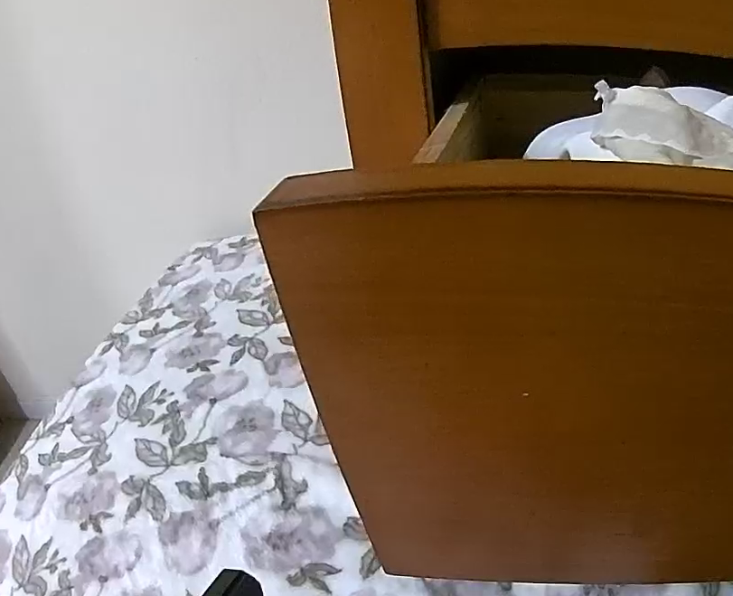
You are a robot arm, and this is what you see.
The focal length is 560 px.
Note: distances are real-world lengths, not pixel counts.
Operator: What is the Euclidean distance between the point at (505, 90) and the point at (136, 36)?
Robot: About 62.6 cm
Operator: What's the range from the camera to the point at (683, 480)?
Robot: About 12.8 cm
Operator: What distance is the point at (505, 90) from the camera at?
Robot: About 36.3 cm
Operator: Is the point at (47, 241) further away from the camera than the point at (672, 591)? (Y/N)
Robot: Y
